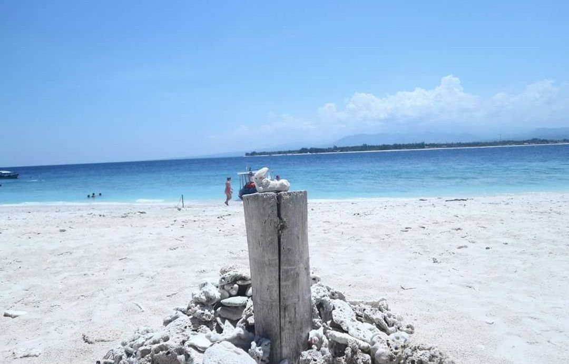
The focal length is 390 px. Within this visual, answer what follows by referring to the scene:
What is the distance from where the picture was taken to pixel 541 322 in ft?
15.1

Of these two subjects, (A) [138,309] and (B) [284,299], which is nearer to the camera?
(B) [284,299]

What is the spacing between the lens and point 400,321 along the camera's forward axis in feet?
14.7

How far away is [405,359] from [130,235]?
8559 millimetres

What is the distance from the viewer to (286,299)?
350 cm

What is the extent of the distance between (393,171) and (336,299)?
143 feet

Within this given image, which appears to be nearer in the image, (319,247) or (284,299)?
(284,299)

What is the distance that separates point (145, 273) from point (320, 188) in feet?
83.0

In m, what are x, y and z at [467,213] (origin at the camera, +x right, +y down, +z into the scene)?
(5.50, 0.96, 11.67)

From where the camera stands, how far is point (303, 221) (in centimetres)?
355

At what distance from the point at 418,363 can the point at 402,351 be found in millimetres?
172

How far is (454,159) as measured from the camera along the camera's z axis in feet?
225

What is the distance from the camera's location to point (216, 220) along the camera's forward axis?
12477mm

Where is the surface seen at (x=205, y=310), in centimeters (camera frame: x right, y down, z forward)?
(-85, 137, 413)

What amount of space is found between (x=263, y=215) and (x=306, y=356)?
50.8 inches

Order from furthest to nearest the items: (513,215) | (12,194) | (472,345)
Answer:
(12,194)
(513,215)
(472,345)

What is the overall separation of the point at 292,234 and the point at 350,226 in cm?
737

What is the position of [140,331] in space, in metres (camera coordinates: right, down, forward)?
(-1.50, 1.56, 4.04)

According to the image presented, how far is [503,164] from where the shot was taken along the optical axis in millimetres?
46625

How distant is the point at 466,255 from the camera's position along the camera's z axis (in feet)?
24.8

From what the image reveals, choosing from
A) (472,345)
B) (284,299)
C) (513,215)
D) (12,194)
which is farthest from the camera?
(12,194)

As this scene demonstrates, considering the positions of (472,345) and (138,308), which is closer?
(472,345)

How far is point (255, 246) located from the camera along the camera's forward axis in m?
3.54
